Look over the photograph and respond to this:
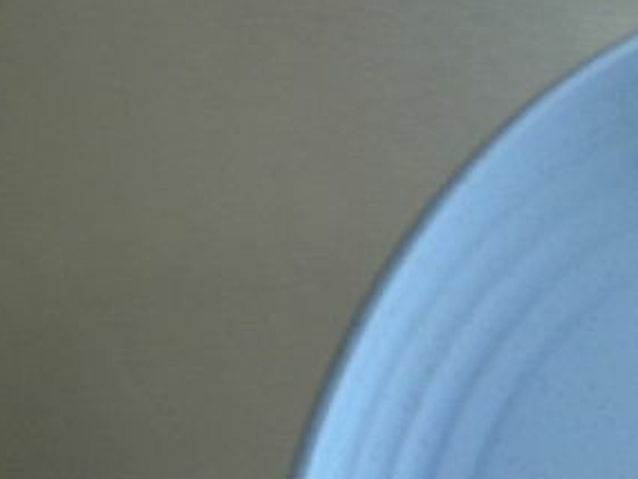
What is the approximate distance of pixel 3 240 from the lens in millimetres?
234

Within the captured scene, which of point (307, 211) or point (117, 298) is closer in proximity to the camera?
point (117, 298)

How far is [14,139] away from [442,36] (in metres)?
0.120

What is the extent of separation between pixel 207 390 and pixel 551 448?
0.102m

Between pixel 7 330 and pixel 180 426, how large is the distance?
5.1 cm

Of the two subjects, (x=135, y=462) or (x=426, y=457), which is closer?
(x=426, y=457)

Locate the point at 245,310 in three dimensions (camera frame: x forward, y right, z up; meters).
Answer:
(0.266, -0.019, -0.018)

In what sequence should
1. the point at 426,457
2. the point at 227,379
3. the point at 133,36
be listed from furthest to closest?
the point at 227,379
the point at 133,36
the point at 426,457

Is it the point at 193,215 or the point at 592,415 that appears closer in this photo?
the point at 592,415

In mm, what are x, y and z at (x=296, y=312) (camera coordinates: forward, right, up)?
(273, -6, -19)

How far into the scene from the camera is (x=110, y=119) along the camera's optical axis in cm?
24.4

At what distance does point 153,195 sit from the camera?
0.251 m

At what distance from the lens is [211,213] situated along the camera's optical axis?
0.850 ft

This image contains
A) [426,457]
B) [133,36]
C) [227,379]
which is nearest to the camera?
[426,457]

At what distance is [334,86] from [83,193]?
2.86 inches

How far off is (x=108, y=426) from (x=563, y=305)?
0.389 ft

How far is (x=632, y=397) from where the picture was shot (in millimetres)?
192

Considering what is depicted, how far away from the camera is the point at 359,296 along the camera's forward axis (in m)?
0.282

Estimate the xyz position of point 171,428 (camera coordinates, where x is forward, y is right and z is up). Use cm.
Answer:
(26.0, -3.7, -4.7)

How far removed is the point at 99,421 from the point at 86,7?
0.326ft

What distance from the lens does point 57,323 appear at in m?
0.243

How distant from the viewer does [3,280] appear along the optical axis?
9.27 inches

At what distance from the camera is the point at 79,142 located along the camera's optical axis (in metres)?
0.241
